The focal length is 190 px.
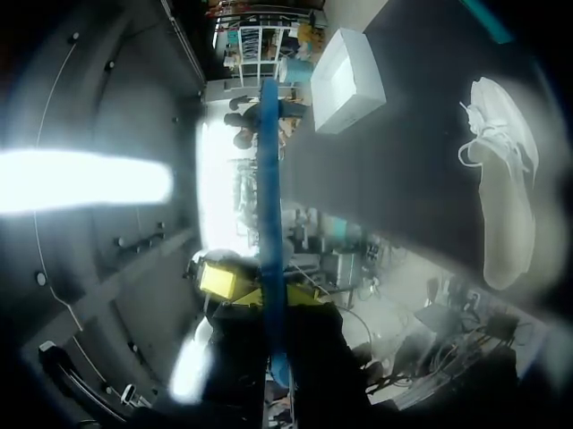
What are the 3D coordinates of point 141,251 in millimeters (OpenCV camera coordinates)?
(-2479, 626, 2685)

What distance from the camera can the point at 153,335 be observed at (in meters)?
2.53

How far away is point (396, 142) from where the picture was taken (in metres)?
0.39

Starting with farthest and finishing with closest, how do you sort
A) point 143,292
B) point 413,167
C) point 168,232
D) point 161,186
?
point 168,232, point 161,186, point 143,292, point 413,167

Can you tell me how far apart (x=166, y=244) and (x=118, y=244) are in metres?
1.28

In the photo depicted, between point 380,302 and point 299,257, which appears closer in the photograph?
point 380,302

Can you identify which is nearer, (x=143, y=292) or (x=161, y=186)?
(x=143, y=292)

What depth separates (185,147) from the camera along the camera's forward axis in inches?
167.28

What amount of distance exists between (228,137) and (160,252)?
3.18m

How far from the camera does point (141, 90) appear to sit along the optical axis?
2.14 m

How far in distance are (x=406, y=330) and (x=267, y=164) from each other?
1.76 m

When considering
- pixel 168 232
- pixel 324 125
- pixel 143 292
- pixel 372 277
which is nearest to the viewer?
pixel 324 125

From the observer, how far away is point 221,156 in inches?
173.82

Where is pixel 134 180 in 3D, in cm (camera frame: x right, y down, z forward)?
(-256.4, -63.1, 256.4)

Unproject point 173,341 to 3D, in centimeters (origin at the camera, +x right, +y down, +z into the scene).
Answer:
(-247.4, 289.9, 313.1)

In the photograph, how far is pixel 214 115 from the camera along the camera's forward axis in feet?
14.18

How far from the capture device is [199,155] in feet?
14.31

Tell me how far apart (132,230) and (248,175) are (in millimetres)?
2526

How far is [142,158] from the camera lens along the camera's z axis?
8.914 feet

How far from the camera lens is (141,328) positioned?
226.5 cm

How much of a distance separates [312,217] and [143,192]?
3381 millimetres

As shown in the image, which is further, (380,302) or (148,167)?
(148,167)

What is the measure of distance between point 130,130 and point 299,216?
155.06 inches
